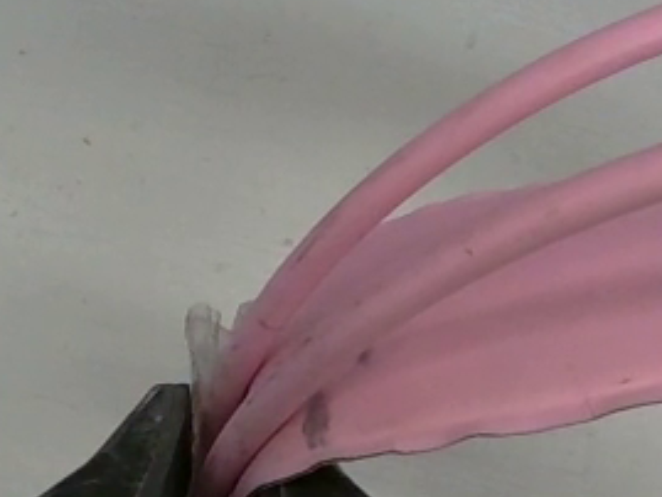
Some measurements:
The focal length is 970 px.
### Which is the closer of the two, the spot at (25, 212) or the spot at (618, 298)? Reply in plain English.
Going with the spot at (618, 298).

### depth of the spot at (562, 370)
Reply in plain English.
I'd say 10.1 centimeters.

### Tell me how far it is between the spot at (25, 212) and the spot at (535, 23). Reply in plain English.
Around 23.5 centimeters.

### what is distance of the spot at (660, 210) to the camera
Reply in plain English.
I'd estimate 11.3 centimeters.

